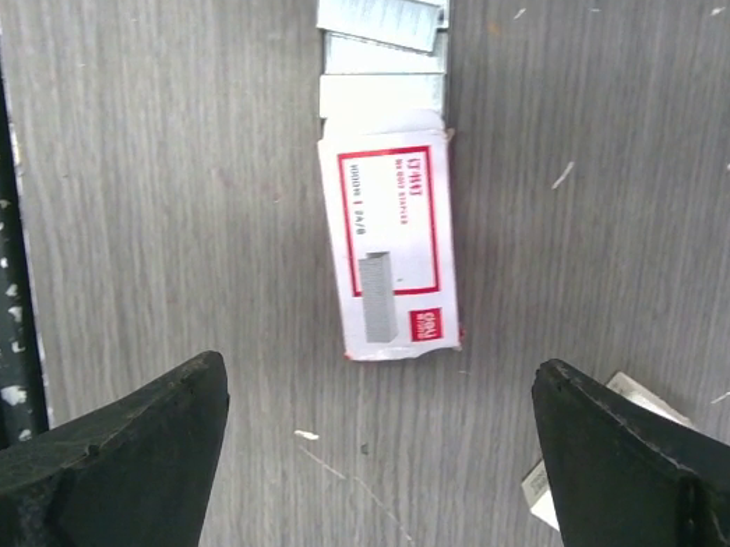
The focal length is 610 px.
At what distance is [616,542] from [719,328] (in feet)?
0.42

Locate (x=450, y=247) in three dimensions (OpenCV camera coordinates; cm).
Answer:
(2.5, -0.8, 17.9)

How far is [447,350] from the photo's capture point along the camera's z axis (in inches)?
7.99

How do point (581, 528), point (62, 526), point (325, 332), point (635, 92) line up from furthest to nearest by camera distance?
point (325, 332) > point (635, 92) > point (581, 528) > point (62, 526)

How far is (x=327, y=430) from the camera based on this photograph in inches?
8.45

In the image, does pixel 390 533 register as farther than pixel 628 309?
Yes

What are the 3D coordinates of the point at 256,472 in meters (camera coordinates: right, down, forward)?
(-0.040, 0.073, 0.222)

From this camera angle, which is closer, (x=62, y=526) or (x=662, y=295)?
(x=62, y=526)

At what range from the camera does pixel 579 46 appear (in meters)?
0.18

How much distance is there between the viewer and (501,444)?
0.21 m

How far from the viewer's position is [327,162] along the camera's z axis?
0.17 metres

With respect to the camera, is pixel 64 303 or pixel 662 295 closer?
pixel 662 295

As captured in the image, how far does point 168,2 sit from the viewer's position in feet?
0.60

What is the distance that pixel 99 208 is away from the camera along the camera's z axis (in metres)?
0.20

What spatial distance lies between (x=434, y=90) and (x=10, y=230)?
0.488 feet

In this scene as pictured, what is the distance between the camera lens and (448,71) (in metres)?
0.18

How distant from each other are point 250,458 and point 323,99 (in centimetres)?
13.0

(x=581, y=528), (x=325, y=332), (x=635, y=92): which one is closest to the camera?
(x=581, y=528)

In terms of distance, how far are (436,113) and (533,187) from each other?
0.132ft

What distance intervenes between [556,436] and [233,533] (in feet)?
0.50

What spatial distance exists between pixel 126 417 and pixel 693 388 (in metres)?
0.18

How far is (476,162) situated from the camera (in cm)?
18.7

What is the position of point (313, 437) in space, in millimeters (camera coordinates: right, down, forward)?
(-18, 59, 216)
